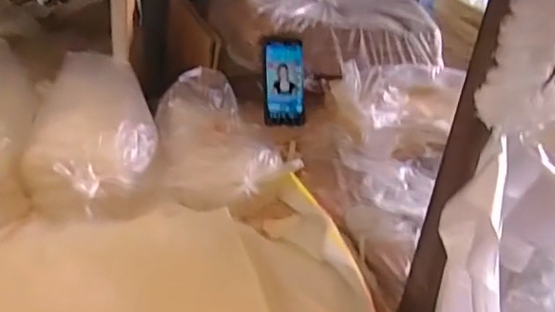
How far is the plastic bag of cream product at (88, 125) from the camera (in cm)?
78.0
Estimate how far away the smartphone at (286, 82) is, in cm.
97.3
